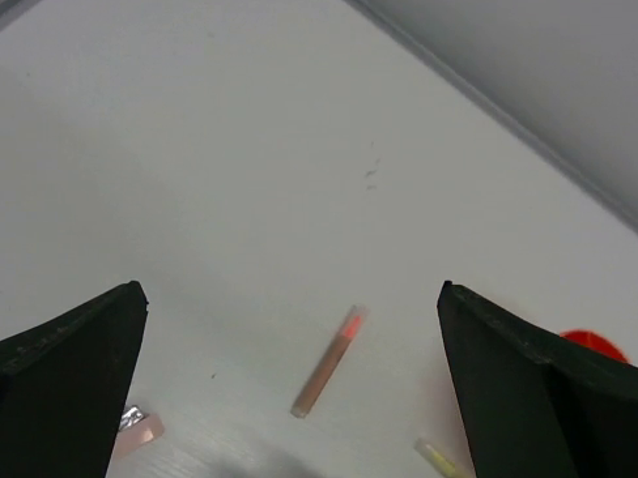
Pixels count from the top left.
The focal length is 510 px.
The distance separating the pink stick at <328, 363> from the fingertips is 12 in.
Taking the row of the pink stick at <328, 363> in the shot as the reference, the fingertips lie above it.
